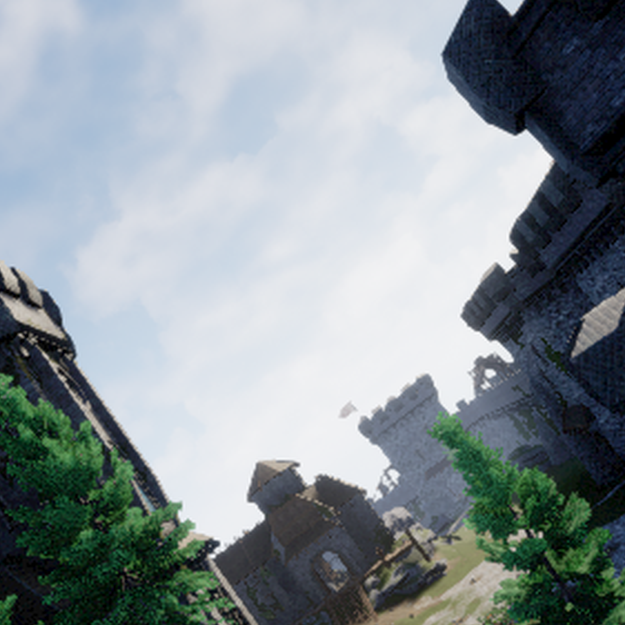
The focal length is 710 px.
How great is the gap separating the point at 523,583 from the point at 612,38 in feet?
47.7

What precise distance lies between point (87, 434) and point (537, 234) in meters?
25.0

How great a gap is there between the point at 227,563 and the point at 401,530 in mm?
18203

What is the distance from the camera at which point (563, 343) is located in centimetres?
4867

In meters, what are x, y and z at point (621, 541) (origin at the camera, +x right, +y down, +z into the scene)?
(17.09, 13.04, 39.79)

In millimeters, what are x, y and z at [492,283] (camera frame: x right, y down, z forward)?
(11705, -1463, 49219)

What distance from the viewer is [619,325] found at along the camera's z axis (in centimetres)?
1412

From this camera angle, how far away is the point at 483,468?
779 inches

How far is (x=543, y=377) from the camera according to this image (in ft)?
178

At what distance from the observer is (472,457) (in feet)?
66.1

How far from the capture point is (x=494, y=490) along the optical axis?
19636 mm

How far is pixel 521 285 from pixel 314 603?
3267 cm

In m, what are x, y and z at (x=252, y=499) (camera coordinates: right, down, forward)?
(-6.09, 18.74, 68.00)

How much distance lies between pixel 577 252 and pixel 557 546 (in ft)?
65.9

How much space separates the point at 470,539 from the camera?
66.2 m

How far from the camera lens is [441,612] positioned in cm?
4883

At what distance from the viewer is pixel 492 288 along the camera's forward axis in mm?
49305
